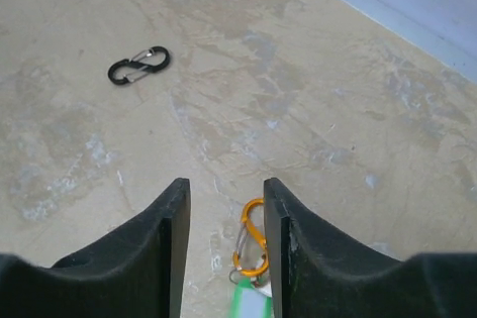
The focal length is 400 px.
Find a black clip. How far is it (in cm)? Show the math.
Position in the image: (135, 63)
Edge pixels: (109, 78), (168, 53)
Size in the image = √((168 - 109)² + (78 - 53)²) = 64 px
Actual size ≈ 5.1 cm
Depth = focal length × actual size / size in the image = 400 × 5.1 / 64 = 31.9 cm
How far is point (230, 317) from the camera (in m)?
0.226
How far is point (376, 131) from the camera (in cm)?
26.8
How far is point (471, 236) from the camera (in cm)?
23.0
